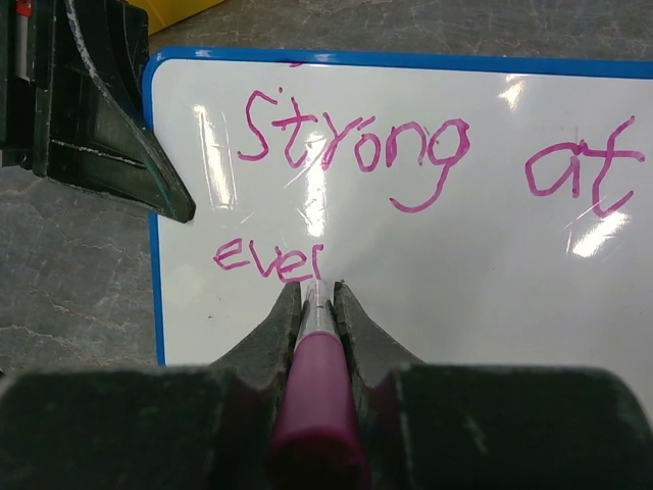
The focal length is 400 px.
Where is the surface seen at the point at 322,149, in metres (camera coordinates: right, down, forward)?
(-0.001, -0.046, 0.191)

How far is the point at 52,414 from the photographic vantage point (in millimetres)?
33

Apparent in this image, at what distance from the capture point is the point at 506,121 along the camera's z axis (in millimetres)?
162

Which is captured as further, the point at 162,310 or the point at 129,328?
the point at 129,328

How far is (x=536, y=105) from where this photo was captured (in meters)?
0.157

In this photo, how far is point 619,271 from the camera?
16.2 cm

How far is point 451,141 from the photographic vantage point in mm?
171

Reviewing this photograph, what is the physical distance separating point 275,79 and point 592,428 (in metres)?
0.188

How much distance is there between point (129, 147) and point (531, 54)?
324 mm

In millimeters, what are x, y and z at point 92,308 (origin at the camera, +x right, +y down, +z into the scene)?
(-192, 52, 327)

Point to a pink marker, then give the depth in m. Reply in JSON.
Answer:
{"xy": [315, 398], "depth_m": 0.069}

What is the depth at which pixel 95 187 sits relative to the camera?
224mm

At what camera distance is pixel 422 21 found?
37.0 cm

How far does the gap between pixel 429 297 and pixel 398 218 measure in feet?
0.134

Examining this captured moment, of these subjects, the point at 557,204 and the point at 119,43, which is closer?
the point at 557,204

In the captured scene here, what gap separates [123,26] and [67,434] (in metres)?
0.243

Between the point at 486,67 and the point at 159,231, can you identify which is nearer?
the point at 486,67

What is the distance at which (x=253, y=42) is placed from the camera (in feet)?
1.321
